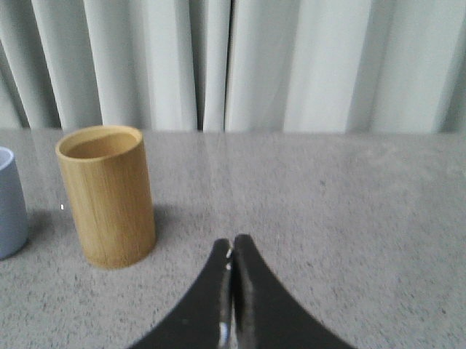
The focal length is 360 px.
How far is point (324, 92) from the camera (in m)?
0.670
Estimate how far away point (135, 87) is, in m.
0.700
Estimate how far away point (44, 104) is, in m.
0.719
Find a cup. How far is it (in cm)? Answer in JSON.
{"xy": [88, 176], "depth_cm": 32.0}
